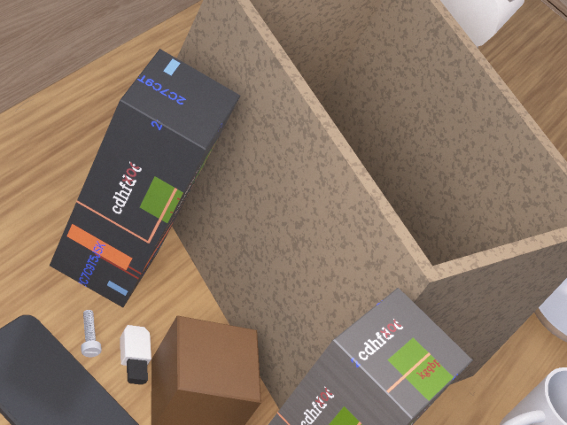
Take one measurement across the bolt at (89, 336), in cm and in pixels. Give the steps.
Physical size ≈ 3.7 cm
Edge pixels: (85, 311), (92, 356)
Size in pixels = √((92 − 85)² + (356 − 311)²) = 46 px
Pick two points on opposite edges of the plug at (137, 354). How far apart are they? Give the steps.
Physical size ≈ 2.3 cm
Edge pixels: (120, 355), (150, 354)
Size in pixels = √((150 − 120)² + (355 − 354)²) = 30 px
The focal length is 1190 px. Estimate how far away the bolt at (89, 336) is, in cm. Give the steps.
Distance from the camera = focal length × physical size / size in pixels = 1190 × 3.7 / 46 = 95.7 cm
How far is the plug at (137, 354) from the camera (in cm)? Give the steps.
Distance from the camera = focal length × physical size / size in pixels = 1190 × 2.3 / 30 = 91.2 cm
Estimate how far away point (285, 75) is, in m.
0.865
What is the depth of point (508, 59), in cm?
139.8
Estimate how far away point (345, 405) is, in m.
0.752
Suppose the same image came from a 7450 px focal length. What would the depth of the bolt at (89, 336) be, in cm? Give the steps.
Distance from the camera = focal length × physical size / size in pixels = 7450 × 3.7 / 46 = 599.2 cm
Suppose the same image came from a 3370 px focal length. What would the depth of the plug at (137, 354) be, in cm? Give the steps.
Distance from the camera = focal length × physical size / size in pixels = 3370 × 2.3 / 30 = 258.4 cm
